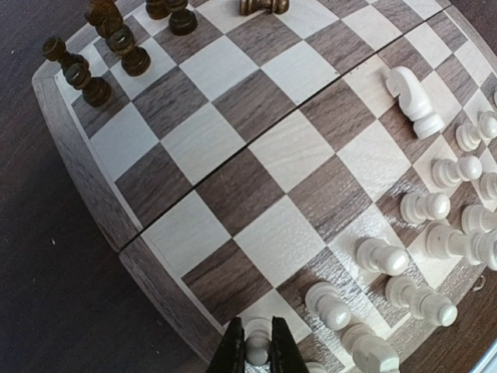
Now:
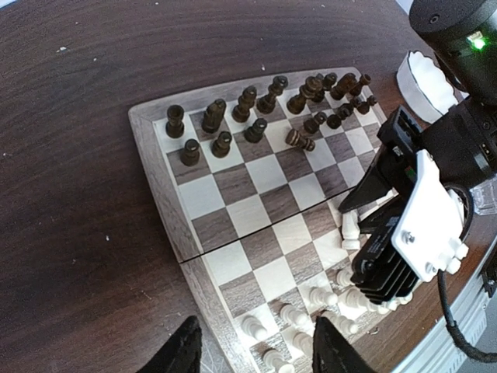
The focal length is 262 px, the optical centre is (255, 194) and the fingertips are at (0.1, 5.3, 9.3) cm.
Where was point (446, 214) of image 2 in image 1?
out of view
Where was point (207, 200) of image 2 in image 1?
[131, 143]
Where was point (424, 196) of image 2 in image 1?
out of view
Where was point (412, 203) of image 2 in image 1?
out of view
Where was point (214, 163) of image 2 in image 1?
[132, 85]
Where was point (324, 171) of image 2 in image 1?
[321, 34]
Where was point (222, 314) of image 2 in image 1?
[199, 321]
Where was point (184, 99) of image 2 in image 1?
[86, 31]
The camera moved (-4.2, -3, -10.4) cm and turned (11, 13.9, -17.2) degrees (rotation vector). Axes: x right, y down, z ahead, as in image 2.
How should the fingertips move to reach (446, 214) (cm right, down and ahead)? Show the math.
In image 1: out of view, so can't triangulate
Depth ≈ 12.7 cm
Right of the camera ≈ 11.4 cm
Down from the camera ≈ 1.2 cm
Offset = (right, down, depth) - fingertips = (11.4, 1.2, 12.7) - (0.1, 5.3, 9.3) = (11.3, -4.1, 3.4) cm
Between the fingers? no
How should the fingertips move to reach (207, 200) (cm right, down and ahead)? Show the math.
In image 1: (131, 143)
Lens distortion: significant, but it mostly cancels in the depth
With the camera's turn undone = (131, 143) rotated by (-11, -13.9, 17.2) degrees = (65, 141)
Shift in x = 65 - 207 = -142 px
Pixels from centre = 65 - 255 = -190 px
Depth = (focal length × move right - pixels from centre × move ahead) / shift = (262 × (-4.2) - (-190) × (-10.4)) / (-142) = (-1100.4 - 1976) / (-142) = -3076.4 / (-142) = 21.7 cm
Right of the camera = (x - centre x) × depth / focal length = (207 - 255) × 21.7 / 262 = -4.0 cm
Down from the camera = (y - centre y) × depth / focal length = (200 - 194) × 21.7 / 262 = 0.5 cm
Offset = (right, down, depth) - fingertips = (-4.0, 0.5, 21.7) - (0.1, 5.3, 9.3) = (-4.1, -4.8, 12.4) cm
Between the fingers? no
